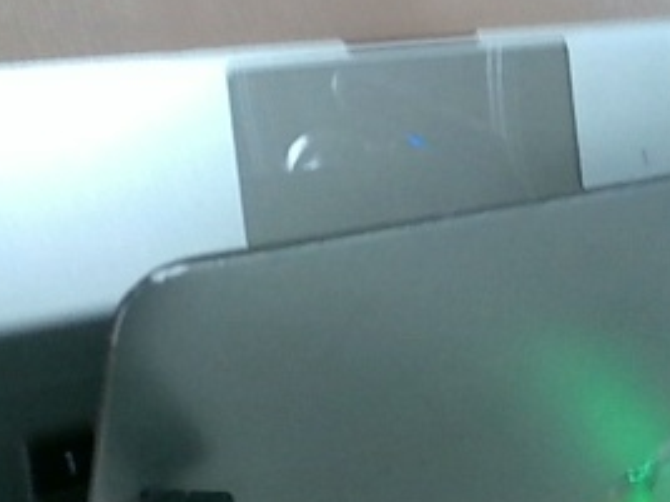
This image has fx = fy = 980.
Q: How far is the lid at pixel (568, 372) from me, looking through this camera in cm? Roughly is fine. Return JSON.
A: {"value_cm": 22}
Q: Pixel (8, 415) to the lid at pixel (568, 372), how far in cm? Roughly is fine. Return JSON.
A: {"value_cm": 13}
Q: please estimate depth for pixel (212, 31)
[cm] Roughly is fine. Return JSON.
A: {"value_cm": 27}
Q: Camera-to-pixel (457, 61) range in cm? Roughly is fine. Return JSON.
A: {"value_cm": 31}
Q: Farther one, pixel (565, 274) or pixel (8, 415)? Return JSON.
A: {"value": "pixel (8, 415)"}
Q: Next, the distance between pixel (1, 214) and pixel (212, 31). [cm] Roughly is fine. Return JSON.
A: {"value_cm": 8}
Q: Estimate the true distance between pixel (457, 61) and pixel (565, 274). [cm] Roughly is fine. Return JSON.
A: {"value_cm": 13}
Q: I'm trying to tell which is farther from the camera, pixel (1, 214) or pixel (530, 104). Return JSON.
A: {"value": "pixel (530, 104)"}
